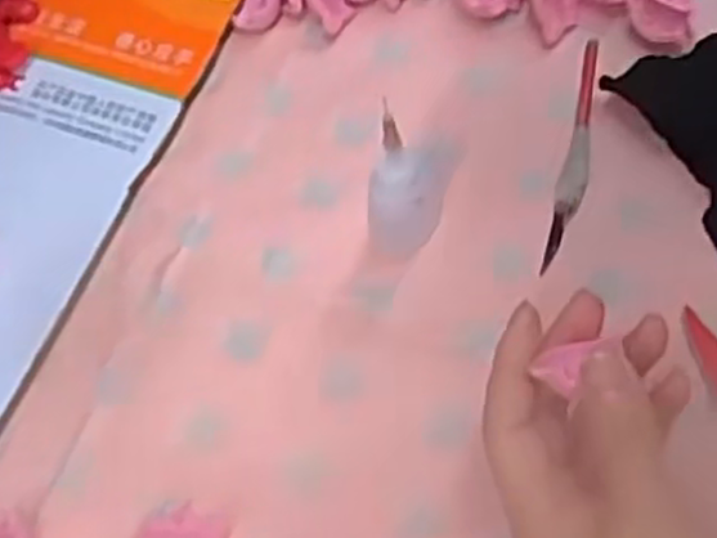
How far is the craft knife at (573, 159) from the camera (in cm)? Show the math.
Opposite edges: (594, 39), (542, 276)
Physical size across the view ≈ 11.0 cm
Size in pixels = √((594 − 542)² + (276 − 39)²) = 243 px
Focal length ≈ 960 px
Depth = focal length × physical size ÷ size in pixels = 960 × 11.0 ÷ 243 = 43.5 cm
